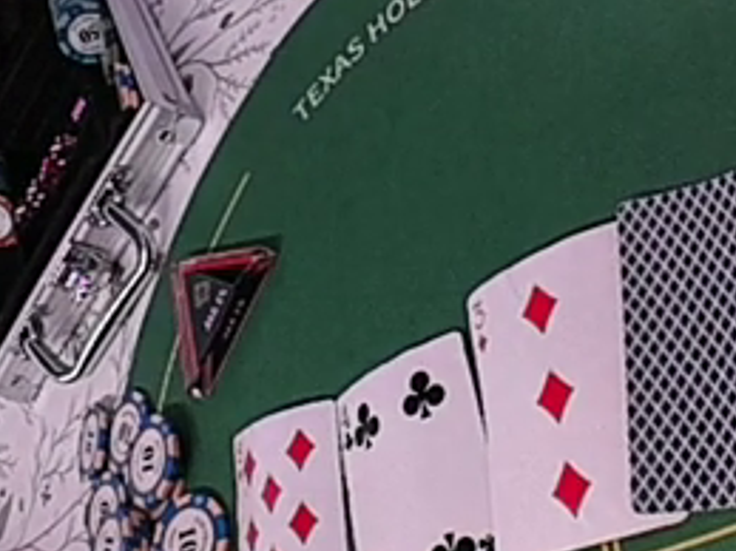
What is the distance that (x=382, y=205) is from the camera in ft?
1.118

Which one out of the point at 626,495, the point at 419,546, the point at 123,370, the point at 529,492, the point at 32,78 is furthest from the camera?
the point at 32,78

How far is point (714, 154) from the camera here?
9.57 inches

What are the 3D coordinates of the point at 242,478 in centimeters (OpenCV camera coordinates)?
(-4.6, 7.7, 35.8)

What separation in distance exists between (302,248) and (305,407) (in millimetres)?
66

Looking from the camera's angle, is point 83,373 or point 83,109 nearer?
point 83,373

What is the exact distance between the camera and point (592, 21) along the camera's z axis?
0.286 m

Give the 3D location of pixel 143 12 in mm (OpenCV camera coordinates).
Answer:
(-132, -151, 539)

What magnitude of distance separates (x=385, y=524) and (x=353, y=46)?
188 millimetres

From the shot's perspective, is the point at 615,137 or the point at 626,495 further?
the point at 615,137

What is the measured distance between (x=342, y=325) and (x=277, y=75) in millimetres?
133

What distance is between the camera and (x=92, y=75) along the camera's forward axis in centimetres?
55.4

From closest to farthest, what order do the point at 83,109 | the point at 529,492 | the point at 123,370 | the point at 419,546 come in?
1. the point at 529,492
2. the point at 419,546
3. the point at 123,370
4. the point at 83,109

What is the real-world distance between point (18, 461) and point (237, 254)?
23.6cm

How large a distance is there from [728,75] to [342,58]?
0.179 metres

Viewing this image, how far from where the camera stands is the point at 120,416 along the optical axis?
438mm

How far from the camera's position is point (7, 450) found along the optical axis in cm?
54.7

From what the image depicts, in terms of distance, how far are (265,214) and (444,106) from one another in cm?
10.1

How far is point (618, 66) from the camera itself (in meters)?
0.275

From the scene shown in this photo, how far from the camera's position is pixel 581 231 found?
272 mm

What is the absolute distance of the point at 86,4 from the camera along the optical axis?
21.28 inches

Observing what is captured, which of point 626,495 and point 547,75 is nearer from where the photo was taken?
point 626,495

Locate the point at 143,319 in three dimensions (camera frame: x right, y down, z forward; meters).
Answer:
(-0.106, 0.022, 0.452)
